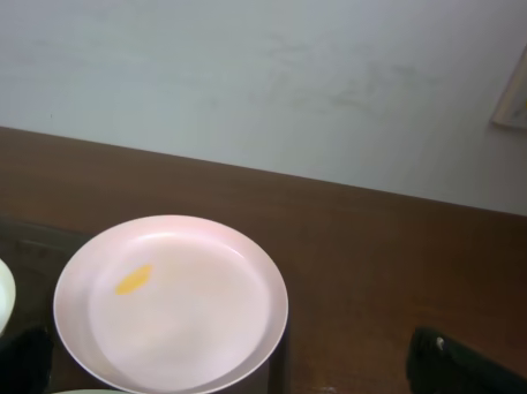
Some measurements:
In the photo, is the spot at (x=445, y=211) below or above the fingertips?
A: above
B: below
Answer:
A
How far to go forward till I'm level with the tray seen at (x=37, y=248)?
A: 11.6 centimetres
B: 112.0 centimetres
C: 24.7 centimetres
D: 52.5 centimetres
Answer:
C
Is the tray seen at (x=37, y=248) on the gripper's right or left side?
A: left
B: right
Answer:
A
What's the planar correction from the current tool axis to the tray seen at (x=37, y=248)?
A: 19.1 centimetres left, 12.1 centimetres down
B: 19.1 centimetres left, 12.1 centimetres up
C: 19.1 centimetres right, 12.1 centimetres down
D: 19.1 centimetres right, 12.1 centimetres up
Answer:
A
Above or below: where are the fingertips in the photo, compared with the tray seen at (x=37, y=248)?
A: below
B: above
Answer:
A
